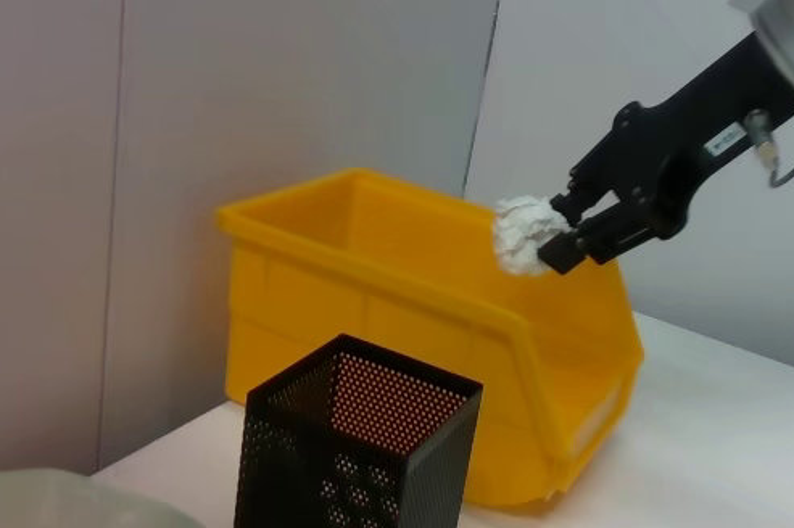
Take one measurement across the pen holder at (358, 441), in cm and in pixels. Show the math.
Physical size ≈ 9.5 cm
Edges: (240, 469), (457, 510)
Size in pixels = √((457 - 240)² + (510 - 469)²) = 221 px
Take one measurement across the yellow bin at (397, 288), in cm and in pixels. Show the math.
Physical size ≈ 23.8 cm
Edges: (233, 250), (619, 416)
Size in pixels = √((619 - 233)² + (416 - 250)²) = 420 px
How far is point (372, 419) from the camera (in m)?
0.44
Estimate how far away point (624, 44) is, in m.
0.81
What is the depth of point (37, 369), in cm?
48.2
